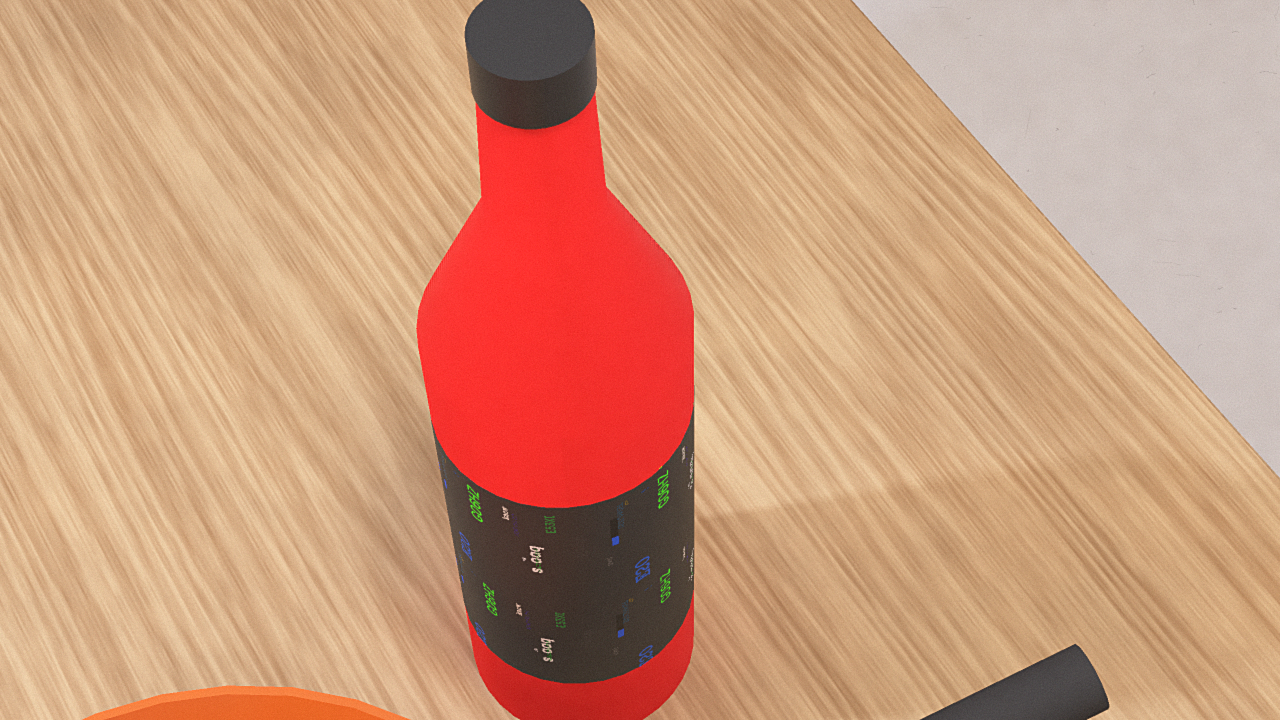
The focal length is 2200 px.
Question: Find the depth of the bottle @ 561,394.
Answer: 573mm

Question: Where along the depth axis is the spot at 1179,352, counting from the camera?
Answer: 1694mm

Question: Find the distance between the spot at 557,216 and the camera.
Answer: 539mm

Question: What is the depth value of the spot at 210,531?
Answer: 781mm

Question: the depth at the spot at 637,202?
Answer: 861mm

